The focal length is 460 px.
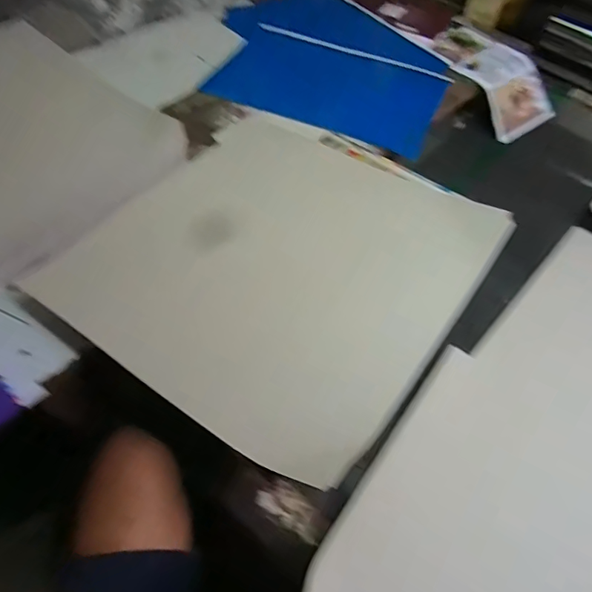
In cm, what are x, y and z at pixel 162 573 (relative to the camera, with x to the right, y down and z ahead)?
(-15.2, 31.6, 51.9)

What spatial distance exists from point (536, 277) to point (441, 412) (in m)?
0.28

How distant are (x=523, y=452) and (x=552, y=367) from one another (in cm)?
12.4

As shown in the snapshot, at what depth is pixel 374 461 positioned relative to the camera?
562mm

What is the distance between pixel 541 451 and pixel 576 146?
2.491 ft

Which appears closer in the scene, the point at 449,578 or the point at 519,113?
the point at 449,578

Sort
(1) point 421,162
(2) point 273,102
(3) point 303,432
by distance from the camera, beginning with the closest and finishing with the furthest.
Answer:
(3) point 303,432
(1) point 421,162
(2) point 273,102

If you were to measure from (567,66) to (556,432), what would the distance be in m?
1.01

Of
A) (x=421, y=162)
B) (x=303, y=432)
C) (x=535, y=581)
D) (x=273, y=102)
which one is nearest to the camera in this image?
(x=303, y=432)

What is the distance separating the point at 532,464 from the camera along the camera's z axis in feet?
1.96

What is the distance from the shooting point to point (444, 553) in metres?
0.62

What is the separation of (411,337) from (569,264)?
17.91 inches

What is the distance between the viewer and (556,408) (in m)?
0.60

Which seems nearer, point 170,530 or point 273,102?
point 170,530

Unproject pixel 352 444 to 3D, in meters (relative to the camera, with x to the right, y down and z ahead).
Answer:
(0.055, 0.147, 0.445)

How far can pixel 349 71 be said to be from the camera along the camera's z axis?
3.711ft

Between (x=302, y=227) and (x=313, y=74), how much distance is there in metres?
0.66

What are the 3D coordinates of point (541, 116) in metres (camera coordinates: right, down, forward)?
(0.569, -0.413, 1.057)

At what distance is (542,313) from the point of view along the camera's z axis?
0.69m

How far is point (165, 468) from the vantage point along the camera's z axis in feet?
1.74

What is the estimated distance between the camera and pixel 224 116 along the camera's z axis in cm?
85.3

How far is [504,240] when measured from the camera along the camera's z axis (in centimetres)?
59.6

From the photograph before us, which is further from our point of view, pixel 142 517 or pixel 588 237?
pixel 588 237
